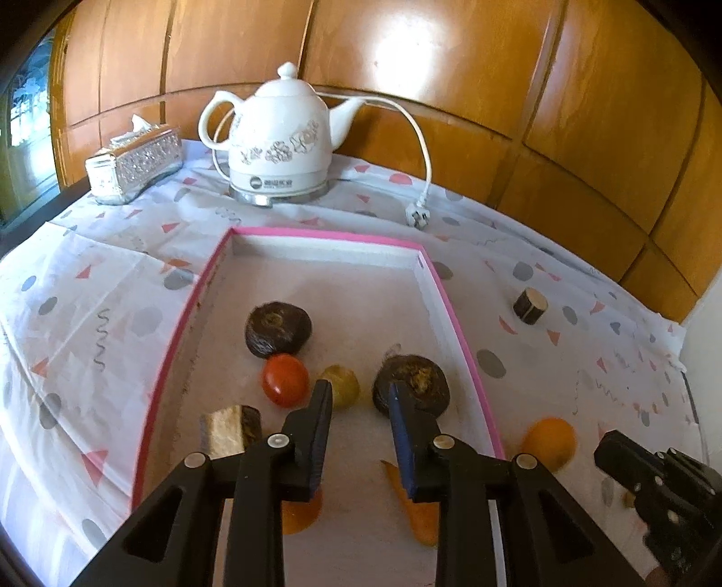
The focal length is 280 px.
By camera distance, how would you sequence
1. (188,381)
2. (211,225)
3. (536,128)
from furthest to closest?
1. (536,128)
2. (211,225)
3. (188,381)

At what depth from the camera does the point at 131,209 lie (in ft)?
0.96

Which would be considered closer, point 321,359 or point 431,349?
point 321,359

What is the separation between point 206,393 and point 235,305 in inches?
3.01

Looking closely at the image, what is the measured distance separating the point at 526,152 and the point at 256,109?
421 millimetres

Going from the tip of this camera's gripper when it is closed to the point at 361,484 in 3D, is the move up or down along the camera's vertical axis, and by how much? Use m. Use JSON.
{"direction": "down", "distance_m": 0.058}

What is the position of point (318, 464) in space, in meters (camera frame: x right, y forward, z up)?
(-0.013, 0.077, -0.047)

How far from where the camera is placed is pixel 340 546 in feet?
0.34

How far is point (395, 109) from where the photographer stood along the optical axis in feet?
1.18

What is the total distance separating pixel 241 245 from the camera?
9.31 inches

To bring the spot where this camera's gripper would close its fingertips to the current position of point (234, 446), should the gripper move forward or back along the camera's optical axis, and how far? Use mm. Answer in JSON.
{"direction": "back", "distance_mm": 25}

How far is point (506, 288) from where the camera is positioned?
302 millimetres

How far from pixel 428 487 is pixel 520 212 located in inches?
19.95

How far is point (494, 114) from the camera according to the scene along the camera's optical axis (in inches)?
12.66

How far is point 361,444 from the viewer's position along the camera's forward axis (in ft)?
0.48

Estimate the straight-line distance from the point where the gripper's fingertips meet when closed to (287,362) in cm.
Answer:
4.3

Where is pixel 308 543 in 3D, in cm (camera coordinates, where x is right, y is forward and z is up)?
(-2.5, 10.3, -11.5)

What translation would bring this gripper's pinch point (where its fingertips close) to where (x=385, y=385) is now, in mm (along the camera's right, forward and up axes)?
(15, 26, -7)

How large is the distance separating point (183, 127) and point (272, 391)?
66.4 centimetres

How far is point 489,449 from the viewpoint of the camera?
0.435 ft

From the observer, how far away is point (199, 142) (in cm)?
45.5

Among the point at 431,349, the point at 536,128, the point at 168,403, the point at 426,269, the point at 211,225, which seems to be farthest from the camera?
the point at 536,128

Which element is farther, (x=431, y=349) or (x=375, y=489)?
(x=431, y=349)

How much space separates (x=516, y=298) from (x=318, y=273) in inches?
9.27

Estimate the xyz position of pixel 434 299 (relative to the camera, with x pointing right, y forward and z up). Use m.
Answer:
(0.064, 0.228, 0.012)

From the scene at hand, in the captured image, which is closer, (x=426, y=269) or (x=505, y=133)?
(x=426, y=269)

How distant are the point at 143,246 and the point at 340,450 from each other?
297 millimetres
